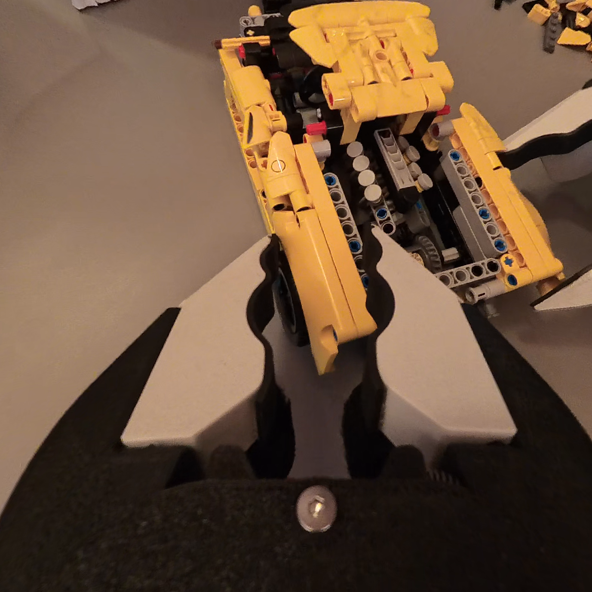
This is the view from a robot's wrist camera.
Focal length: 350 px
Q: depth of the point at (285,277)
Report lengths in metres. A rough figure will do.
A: Estimated at 0.15 metres.
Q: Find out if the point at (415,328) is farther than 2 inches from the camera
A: yes
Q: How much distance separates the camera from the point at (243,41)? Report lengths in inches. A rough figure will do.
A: 6 inches from the camera.
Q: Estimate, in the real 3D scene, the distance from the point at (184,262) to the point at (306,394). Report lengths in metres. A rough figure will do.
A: I'd say 0.09 metres.
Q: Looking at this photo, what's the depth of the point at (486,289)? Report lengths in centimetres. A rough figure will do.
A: 14 centimetres, roughly.
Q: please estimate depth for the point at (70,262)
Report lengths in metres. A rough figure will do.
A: 0.17 metres.
